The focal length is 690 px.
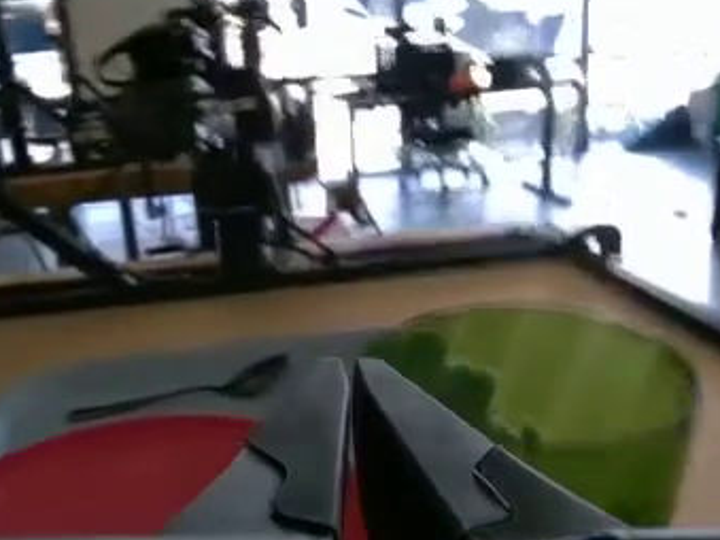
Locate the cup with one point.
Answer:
(555, 400)

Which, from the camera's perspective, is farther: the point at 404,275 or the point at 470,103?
the point at 470,103

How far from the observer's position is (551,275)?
0.791m

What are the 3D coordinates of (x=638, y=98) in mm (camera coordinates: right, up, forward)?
(1590, 984, 4154)

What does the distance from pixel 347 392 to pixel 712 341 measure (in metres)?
0.559

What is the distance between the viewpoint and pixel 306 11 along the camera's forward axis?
363.3 cm

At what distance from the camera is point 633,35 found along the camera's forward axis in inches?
158.70

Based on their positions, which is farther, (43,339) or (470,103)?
(470,103)

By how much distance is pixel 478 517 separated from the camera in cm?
6.2

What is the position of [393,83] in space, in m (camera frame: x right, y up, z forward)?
(0.160, 0.929, 3.507)

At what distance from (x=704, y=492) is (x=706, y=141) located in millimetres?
4253

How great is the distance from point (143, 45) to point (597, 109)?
3966mm

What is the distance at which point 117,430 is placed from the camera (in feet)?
1.318

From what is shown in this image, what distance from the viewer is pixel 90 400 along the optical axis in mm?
485

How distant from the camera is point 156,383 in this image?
0.504m

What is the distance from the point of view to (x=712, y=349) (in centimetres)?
55.6

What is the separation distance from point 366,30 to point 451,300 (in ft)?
10.689

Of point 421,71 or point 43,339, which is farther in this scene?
point 421,71
